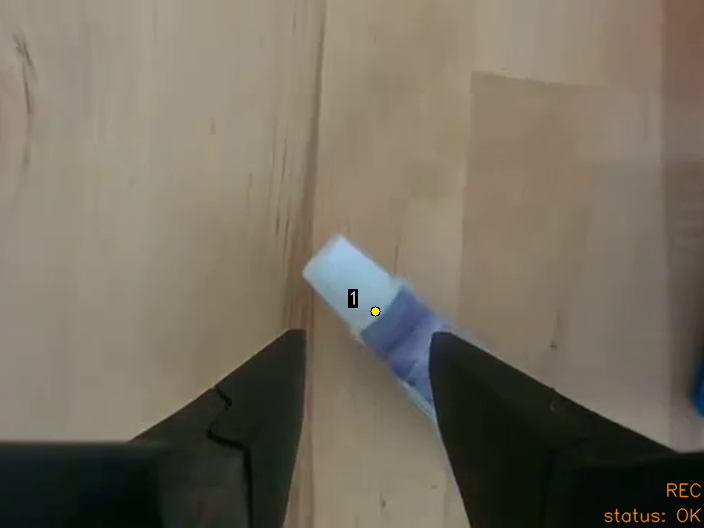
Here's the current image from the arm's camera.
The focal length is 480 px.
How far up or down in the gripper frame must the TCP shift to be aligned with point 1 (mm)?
up by 2 mm
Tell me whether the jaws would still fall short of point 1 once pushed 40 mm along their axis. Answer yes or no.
no
